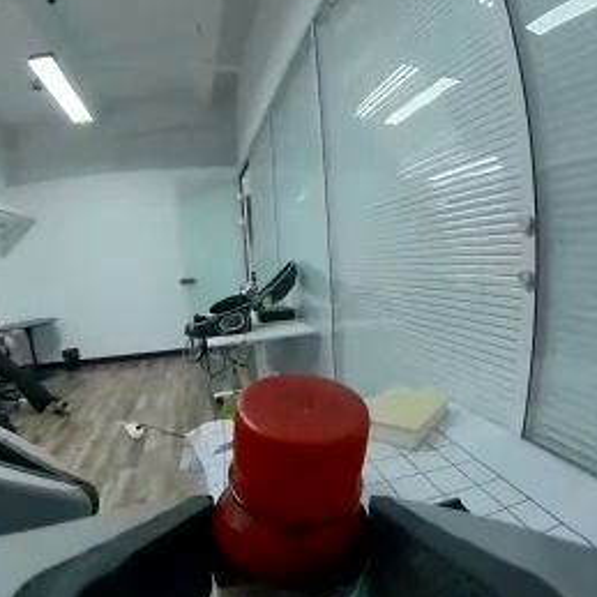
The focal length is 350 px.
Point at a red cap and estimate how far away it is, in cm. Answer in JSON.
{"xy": [298, 427], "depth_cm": 7.0}
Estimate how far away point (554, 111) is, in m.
0.489
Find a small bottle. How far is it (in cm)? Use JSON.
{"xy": [289, 515], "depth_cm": 7.2}
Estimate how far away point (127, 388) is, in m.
3.491
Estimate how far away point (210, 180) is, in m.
4.272
